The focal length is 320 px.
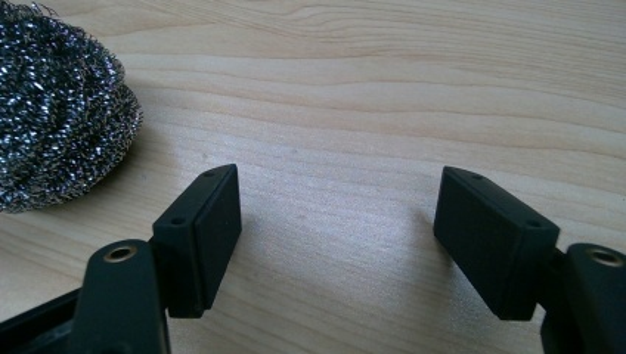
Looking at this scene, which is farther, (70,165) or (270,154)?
(270,154)

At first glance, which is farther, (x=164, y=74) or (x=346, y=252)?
(x=164, y=74)

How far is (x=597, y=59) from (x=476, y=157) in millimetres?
87

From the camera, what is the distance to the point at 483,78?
14.0 centimetres

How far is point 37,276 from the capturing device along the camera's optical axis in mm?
98

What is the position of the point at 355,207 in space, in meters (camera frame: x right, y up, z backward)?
(0.015, -0.010, -0.110)

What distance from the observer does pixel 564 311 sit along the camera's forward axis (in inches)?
2.32

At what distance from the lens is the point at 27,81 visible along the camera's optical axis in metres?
0.079

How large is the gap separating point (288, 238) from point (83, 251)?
2.58 inches

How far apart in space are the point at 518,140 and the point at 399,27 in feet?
0.252

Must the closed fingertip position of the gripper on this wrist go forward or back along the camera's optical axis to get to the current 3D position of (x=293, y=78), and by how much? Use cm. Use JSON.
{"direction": "forward", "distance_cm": 2.6}

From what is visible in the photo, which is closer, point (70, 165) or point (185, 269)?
point (185, 269)

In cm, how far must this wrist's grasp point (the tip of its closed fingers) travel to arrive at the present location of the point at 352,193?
0.5

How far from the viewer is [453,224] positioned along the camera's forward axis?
0.274ft

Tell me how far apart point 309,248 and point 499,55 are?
0.126 m

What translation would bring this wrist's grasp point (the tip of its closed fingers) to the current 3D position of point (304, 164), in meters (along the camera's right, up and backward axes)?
(-0.012, 0.011, -0.006)

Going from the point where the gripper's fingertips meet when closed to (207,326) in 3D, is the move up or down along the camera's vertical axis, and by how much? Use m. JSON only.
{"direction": "down", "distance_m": 0.037}

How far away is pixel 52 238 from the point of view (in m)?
0.104

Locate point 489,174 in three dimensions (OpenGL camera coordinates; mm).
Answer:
(65, 1, -117)

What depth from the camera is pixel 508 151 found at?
0.122m

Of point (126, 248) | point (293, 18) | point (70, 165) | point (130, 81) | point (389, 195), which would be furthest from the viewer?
point (293, 18)

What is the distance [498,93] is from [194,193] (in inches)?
5.08

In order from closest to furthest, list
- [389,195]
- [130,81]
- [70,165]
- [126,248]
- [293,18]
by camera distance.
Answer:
[126,248] < [70,165] < [389,195] < [130,81] < [293,18]

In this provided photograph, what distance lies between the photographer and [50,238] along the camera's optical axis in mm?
104

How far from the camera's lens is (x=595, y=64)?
0.145 m

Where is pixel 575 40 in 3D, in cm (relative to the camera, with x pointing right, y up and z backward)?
(12.6, 6.5, -15.3)
